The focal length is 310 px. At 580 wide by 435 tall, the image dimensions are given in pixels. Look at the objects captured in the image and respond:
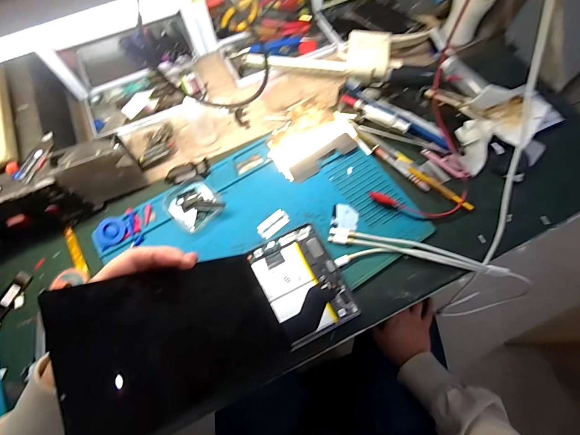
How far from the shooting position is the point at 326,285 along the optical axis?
0.366m

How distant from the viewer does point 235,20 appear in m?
0.506

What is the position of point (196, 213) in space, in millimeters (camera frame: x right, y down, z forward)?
(-124, -5, 409)

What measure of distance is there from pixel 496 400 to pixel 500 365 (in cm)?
81.3

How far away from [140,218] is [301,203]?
21.4cm

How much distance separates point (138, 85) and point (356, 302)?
472mm

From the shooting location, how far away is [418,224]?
394 millimetres

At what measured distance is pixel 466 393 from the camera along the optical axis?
0.447 m

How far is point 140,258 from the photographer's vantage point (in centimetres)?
27.6

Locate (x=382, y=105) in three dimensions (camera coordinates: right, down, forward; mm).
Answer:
(137, -166, 456)

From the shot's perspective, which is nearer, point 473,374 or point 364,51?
point 364,51

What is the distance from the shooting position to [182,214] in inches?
15.95

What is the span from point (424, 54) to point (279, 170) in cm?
32.5

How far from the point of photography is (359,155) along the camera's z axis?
437 millimetres

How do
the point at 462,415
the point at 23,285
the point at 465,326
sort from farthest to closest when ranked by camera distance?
the point at 465,326
the point at 462,415
the point at 23,285

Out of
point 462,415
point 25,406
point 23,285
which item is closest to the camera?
point 25,406

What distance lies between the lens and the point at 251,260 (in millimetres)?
380

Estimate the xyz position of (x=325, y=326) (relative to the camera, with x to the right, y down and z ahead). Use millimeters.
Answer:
(40, 124, 349)

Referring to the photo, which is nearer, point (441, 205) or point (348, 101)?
point (441, 205)

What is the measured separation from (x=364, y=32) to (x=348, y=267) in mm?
346

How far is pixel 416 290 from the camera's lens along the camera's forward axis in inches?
14.56

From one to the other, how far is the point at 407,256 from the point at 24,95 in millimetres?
525

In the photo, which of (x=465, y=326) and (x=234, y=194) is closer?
(x=234, y=194)
